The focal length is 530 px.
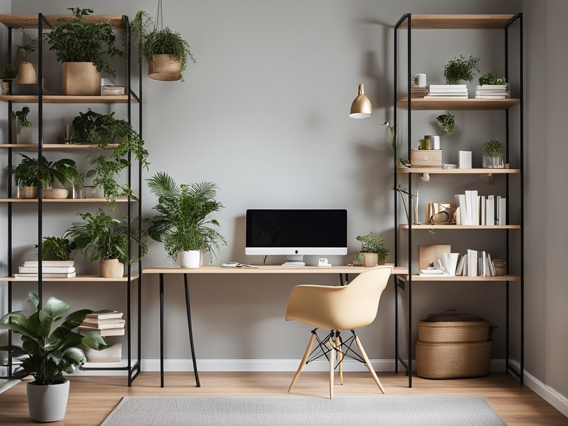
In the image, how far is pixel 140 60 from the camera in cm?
388

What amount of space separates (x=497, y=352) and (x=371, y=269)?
59.7 inches

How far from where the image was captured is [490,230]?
4.10 m

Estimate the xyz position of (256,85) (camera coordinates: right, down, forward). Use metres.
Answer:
(-0.21, -0.99, 4.07)

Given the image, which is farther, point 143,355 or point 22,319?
point 143,355

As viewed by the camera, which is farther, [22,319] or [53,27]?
[53,27]

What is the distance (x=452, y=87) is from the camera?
150 inches

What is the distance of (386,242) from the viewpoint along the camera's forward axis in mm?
4087

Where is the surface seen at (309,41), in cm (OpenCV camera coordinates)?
(19, -132, 408)

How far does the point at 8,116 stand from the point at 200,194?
154 cm

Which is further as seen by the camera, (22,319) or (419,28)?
(419,28)

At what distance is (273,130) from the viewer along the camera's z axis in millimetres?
4077

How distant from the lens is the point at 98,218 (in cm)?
373

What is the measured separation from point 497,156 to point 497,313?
122 centimetres

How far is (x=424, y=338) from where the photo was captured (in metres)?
3.83

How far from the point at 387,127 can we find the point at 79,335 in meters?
2.63

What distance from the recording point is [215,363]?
4.02m

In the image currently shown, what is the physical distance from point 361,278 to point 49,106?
270 centimetres

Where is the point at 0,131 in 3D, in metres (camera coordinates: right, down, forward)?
(-2.08, -0.60, 3.86)

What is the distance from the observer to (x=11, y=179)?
389cm

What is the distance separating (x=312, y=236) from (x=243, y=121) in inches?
41.1
